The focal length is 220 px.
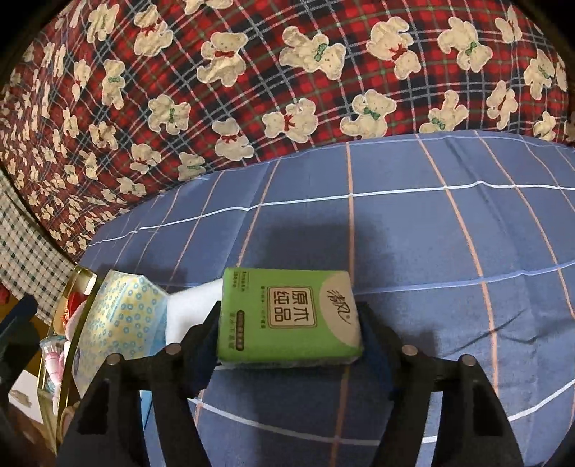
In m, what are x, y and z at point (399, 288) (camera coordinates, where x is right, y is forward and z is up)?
(0.068, 0.123, -0.025)

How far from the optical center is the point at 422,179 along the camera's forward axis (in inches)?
6.70

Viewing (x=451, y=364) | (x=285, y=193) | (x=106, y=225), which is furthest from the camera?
(x=106, y=225)

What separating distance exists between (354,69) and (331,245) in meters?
0.201

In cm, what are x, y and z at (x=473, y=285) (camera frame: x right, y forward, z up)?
(11.5, 10.2, -2.4)

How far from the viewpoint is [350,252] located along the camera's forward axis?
0.504ft

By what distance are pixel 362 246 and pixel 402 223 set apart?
3.7 centimetres

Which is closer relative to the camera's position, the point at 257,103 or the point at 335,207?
the point at 335,207

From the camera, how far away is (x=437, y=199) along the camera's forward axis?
15.1 centimetres

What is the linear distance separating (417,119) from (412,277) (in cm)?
21.3

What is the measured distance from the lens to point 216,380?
124 mm

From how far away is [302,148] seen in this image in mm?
278

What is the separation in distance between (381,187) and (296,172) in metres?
0.100

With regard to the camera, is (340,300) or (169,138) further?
(169,138)

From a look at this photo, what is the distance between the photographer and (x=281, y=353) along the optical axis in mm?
83

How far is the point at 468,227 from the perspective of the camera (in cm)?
12.5

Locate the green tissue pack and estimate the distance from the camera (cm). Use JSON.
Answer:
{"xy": [288, 318], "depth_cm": 9.2}

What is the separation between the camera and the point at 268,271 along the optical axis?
0.111 m
